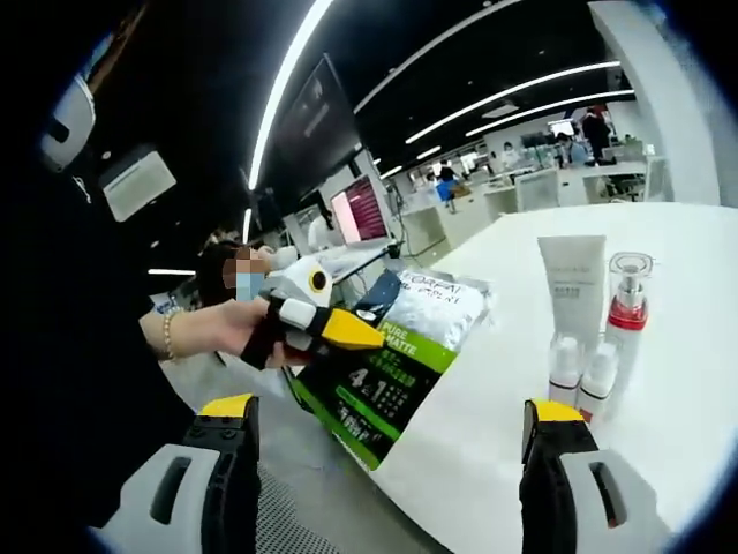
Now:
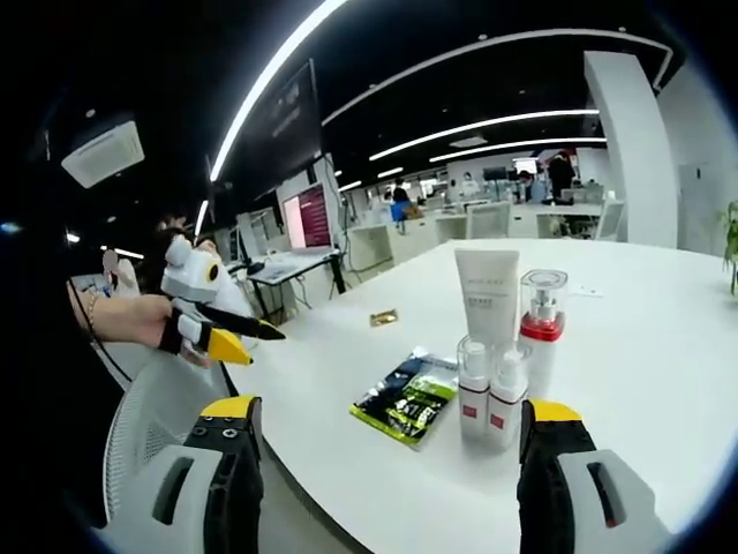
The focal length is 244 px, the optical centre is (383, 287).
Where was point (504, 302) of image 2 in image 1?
[592, 291]
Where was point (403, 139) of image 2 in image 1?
[435, 117]
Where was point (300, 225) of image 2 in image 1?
[351, 220]
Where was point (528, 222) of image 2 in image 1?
[576, 186]
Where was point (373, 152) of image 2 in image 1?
[408, 135]
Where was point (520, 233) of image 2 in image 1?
[570, 200]
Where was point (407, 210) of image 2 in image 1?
[454, 188]
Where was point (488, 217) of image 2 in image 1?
[536, 186]
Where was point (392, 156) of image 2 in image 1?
[428, 136]
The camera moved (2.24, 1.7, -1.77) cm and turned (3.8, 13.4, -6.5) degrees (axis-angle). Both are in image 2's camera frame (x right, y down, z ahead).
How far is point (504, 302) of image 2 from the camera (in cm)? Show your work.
Match in image 1: (592, 291)
Lens distortion: too large to triangulate
Estimated depth ≈ 19.1 cm
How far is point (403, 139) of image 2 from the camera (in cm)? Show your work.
Match in image 1: (435, 117)
Lens distortion: too large to triangulate
Estimated depth ≈ 466.9 cm
